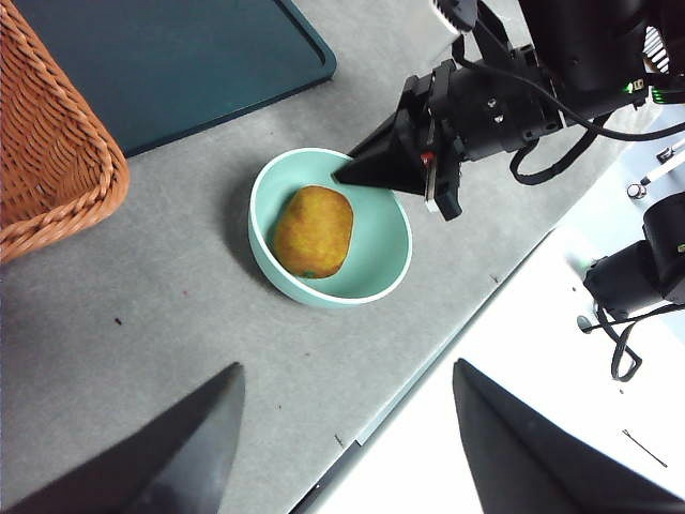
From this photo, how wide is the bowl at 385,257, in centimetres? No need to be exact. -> 12 cm, roughly.
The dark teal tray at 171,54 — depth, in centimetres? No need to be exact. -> Its depth is about 39 cm.
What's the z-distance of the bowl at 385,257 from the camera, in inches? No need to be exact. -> The camera is 14 in from the bowl at 385,257.
